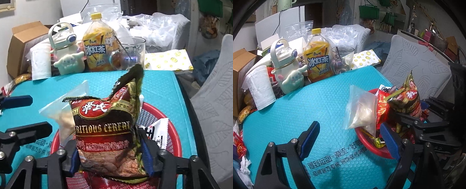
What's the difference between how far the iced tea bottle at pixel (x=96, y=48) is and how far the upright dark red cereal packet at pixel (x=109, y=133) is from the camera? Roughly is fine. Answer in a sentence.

Depth-wise, the iced tea bottle at pixel (x=96, y=48) exceeds the upright dark red cereal packet at pixel (x=109, y=133) by 23 centimeters.

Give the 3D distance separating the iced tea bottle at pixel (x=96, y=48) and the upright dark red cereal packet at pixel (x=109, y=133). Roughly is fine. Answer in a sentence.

The upright dark red cereal packet at pixel (x=109, y=133) lies at a distance from the iced tea bottle at pixel (x=96, y=48) of about 28 centimeters.

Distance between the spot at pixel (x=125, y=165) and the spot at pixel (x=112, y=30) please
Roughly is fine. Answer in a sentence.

The vector from the spot at pixel (x=125, y=165) to the spot at pixel (x=112, y=30) has a length of 33 centimeters.

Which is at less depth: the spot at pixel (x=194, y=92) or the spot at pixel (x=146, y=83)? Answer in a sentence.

Looking at the spot at pixel (x=194, y=92) and the spot at pixel (x=146, y=83), what sits nearer the lens is the spot at pixel (x=146, y=83).

